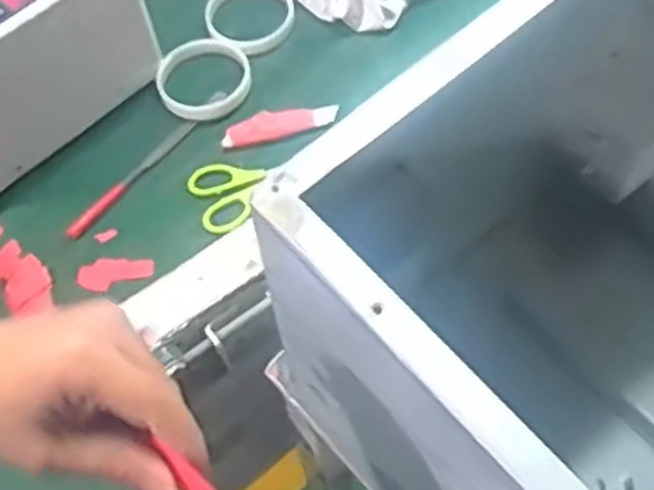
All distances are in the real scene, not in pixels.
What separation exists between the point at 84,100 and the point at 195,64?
102 millimetres

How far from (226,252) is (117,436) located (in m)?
0.34

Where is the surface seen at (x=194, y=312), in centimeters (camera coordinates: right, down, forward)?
(-10.1, 4.9, 66.3)

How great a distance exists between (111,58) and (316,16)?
195 millimetres

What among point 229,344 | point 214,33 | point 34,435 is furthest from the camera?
point 214,33

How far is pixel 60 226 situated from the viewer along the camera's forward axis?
70.0 cm

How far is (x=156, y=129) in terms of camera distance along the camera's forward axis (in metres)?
0.74

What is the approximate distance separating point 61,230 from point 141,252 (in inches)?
2.63

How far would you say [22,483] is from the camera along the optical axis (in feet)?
4.56

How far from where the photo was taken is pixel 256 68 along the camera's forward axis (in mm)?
775

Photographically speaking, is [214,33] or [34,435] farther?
[214,33]

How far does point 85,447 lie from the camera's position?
33.5 centimetres

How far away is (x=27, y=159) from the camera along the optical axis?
0.71m

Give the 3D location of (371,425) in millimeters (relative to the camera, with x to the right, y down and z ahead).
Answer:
(24, 96, 476)

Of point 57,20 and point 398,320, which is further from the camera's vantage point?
point 57,20

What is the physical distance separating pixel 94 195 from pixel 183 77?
0.13 m

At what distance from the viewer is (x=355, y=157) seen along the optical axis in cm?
36.9

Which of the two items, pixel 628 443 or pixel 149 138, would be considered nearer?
pixel 628 443

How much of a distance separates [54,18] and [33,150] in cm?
13.0

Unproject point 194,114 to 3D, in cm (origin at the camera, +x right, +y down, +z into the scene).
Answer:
(-11.6, -11.5, 74.3)

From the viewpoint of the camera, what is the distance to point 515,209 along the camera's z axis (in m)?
0.65

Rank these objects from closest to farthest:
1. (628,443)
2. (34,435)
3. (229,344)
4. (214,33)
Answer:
(34,435)
(628,443)
(229,344)
(214,33)

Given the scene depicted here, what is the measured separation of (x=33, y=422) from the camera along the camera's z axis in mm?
326
